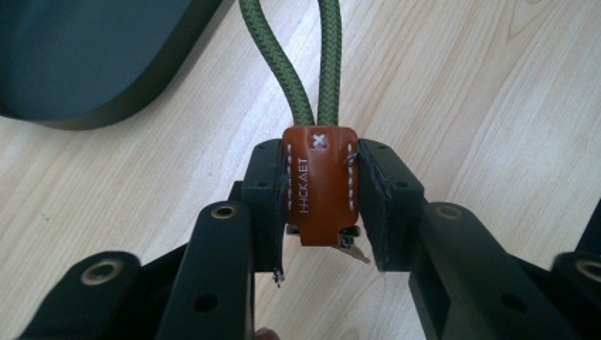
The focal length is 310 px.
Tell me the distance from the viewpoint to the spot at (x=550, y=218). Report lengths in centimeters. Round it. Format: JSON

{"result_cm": 20}

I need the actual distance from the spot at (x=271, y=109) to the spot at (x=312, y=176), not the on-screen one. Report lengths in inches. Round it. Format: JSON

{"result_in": 5}

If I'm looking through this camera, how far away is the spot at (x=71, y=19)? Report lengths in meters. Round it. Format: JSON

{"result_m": 0.21}

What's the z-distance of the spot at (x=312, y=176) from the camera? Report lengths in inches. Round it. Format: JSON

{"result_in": 4}

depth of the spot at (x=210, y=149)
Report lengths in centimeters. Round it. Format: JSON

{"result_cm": 20}

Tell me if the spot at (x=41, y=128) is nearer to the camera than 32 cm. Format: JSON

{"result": true}

